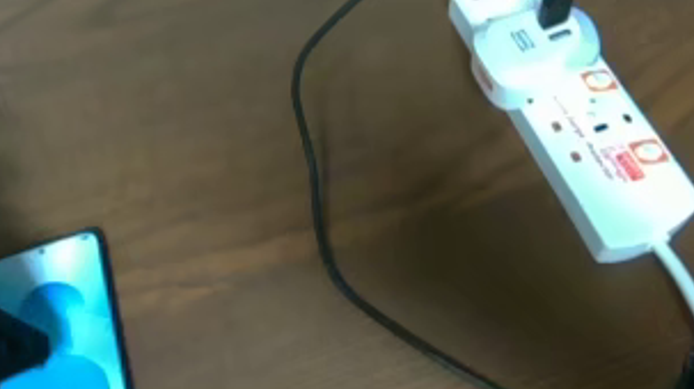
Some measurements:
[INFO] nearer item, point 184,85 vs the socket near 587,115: the socket near 587,115
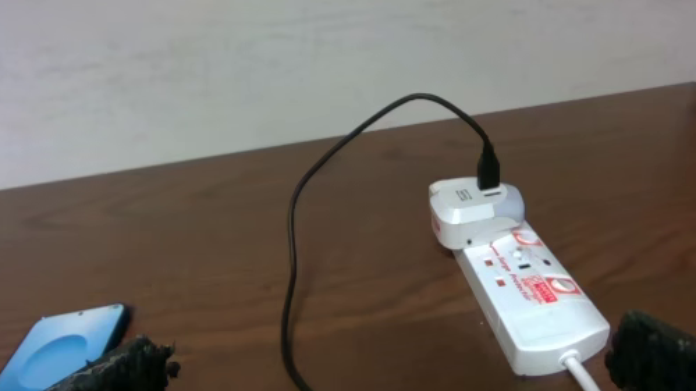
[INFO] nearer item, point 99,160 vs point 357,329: point 357,329
